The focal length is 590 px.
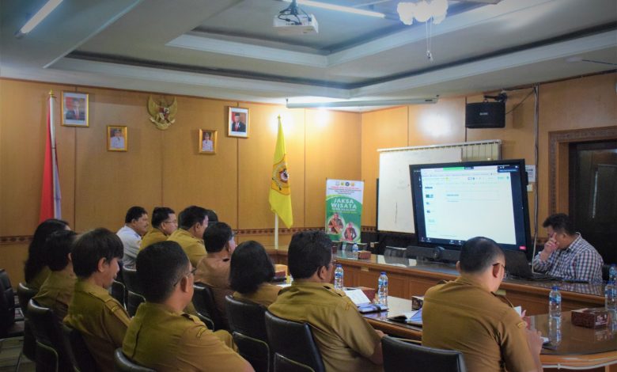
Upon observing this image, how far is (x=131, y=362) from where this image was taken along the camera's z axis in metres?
1.89

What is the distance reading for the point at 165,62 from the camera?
6691mm

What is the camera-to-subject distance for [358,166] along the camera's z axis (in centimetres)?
945

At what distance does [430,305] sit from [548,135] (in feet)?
16.2

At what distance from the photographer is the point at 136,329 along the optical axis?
2045 mm

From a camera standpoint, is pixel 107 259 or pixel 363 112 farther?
pixel 363 112

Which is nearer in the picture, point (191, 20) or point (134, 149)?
point (191, 20)

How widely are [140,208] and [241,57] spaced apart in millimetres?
1927

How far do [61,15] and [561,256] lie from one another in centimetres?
438

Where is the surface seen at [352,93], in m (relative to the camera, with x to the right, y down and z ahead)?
(0.60, -1.25, 7.96)

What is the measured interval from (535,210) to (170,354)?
578 cm

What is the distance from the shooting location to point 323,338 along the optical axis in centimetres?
249

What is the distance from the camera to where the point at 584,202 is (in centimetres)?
655

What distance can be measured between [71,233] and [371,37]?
13.0ft

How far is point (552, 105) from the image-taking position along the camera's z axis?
664cm

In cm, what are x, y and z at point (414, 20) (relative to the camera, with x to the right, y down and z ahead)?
(98, -152, 539)

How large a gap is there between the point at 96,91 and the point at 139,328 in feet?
19.5

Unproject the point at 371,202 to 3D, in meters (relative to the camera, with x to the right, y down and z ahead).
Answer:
(0.98, 0.25, 9.14)

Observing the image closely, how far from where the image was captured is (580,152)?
21.6ft

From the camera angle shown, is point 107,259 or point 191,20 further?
point 191,20

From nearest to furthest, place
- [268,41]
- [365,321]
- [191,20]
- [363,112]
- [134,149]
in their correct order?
[365,321]
[191,20]
[268,41]
[134,149]
[363,112]

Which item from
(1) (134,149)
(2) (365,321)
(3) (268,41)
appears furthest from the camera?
(1) (134,149)

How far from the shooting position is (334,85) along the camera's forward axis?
25.8 ft
